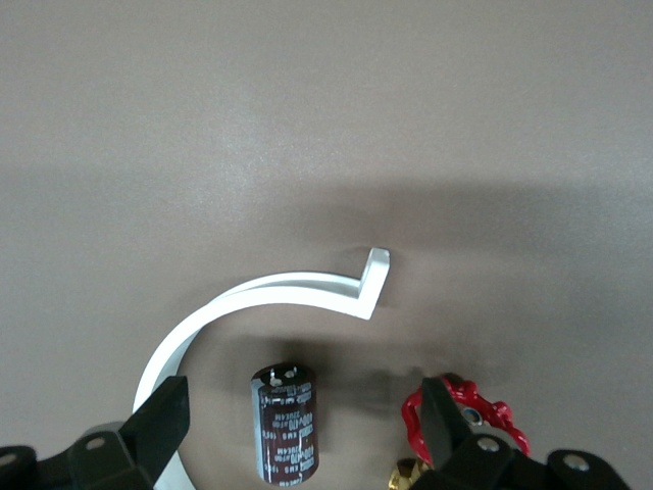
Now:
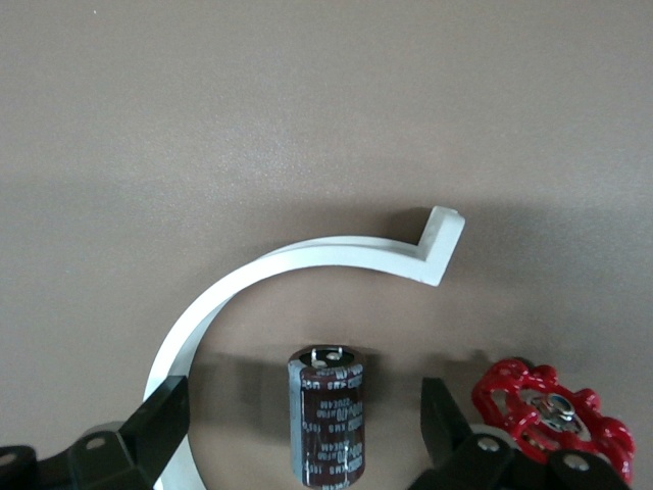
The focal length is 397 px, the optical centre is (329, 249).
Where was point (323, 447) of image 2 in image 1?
[279, 451]
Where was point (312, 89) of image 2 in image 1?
[267, 146]
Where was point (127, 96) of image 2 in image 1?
[110, 153]
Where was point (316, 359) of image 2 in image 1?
[274, 378]
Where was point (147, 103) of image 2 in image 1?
[127, 159]
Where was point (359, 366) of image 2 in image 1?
[308, 384]
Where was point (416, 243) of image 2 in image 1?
[359, 278]
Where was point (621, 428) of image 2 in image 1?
[518, 435]
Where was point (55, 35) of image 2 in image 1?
[47, 101]
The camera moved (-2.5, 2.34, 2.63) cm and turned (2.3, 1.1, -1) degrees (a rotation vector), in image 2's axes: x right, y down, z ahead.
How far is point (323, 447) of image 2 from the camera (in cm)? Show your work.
Match in image 1: (279, 451)
Lens distortion: small
Corrected for the turn = (279, 451) rotated by (-2.3, -1.1, 1) degrees = (266, 471)
Disparity in x = 266 - 323 = -57 px
Pixels from centre = 266 - 329 = -63 px
Depth = (focal length * move right - pixels from centre * move ahead) / disparity = (397 * (-2.5) - (-63) * 2.63) / (-57) = (-992.5 - (-165.69)) / (-57) = -826.81 / (-57) = 14.5 cm
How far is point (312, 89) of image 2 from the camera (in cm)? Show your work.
Match in image 1: (267, 146)
Lens distortion: small
Corrected for the turn = (267, 146) rotated by (-2.3, -1.1, 1) degrees = (261, 161)
Disparity in y = 161 - 89 = 72 px
Pixels from centre = 161 - 249 = -88 px
Depth = (focal length * move down - pixels from centre * move ahead) / disparity = (397 * 2.34 - (-88) * 2.63) / 72 = (928.98 - (-231.44)) / 72 = 1160.42 / 72 = 16.1 cm
